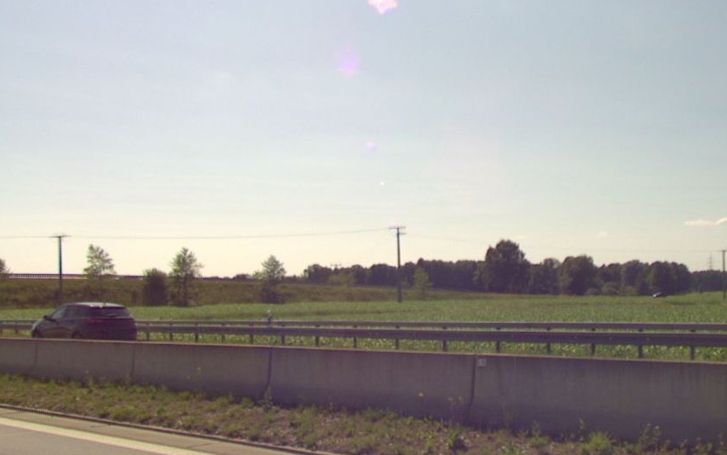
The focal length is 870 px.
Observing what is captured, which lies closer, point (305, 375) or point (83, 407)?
point (305, 375)

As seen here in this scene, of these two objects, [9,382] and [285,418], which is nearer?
[285,418]

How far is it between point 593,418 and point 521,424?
0.77 metres

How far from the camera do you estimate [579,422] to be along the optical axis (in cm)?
832

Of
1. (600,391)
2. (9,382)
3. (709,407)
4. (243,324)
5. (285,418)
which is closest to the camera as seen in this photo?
(709,407)

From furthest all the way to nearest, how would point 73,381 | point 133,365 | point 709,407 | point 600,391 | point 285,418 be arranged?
point 73,381
point 133,365
point 285,418
point 600,391
point 709,407

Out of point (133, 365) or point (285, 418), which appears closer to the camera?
point (285, 418)

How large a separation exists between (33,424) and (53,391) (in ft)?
9.42

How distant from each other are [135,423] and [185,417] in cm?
73

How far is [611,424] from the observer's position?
317 inches

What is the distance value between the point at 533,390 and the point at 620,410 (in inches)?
39.1

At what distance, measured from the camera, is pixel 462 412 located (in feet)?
30.5

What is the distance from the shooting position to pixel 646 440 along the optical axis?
302 inches

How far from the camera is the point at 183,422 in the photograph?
37.0 ft

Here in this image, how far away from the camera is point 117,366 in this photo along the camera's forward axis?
47.9 feet

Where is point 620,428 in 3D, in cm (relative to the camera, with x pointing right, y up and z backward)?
(243, -183, -797)

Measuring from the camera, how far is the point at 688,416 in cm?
767

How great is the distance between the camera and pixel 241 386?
479 inches

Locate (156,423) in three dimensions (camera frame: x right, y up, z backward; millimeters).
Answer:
(-2716, -2502, -11474)

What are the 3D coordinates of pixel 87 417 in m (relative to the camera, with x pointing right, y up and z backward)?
(-3.93, -2.64, -12.52)

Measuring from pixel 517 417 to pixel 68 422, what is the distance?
6.91 m

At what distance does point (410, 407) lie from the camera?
9.88 meters

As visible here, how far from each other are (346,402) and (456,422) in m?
2.41
